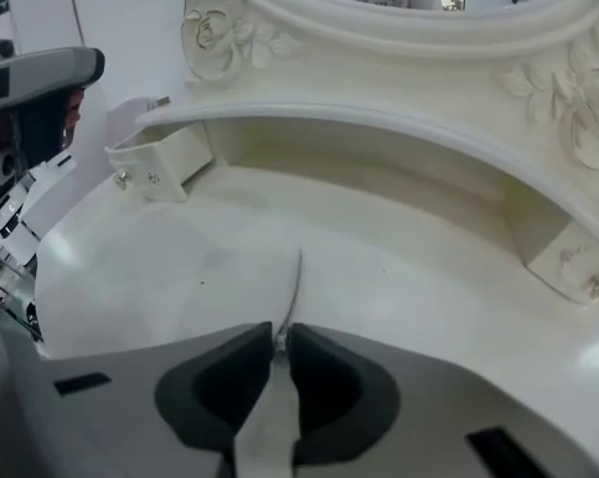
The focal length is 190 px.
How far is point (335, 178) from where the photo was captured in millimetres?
215

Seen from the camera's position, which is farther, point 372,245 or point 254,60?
point 254,60

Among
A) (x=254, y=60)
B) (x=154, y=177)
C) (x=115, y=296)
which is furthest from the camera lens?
(x=254, y=60)

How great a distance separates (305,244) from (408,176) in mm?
171

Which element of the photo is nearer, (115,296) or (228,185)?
(115,296)

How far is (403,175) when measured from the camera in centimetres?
21.9

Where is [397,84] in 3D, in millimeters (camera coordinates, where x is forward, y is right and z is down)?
(161, 113, -171)

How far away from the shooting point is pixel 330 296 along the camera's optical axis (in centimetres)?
12.8

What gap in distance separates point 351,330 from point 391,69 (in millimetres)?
255

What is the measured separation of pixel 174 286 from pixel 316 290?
11.3cm

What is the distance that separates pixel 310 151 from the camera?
0.260 meters

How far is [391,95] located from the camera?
173 mm

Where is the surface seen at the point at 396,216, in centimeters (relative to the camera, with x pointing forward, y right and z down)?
(17.5, 9.6, -2.2)

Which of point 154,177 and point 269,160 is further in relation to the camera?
point 269,160

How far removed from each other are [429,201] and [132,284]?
12.39 inches

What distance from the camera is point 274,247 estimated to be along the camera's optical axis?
0.509 feet

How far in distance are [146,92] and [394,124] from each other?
0.647 meters

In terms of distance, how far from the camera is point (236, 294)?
5.06 inches

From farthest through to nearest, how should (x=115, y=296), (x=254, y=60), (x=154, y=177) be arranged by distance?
(x=254, y=60), (x=154, y=177), (x=115, y=296)

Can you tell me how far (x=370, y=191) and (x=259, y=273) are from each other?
14.7 cm

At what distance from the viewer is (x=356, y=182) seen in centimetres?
21.1

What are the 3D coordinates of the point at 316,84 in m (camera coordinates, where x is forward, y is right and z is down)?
(0.199, 0.026, -0.198)

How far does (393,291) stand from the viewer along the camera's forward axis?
128 millimetres
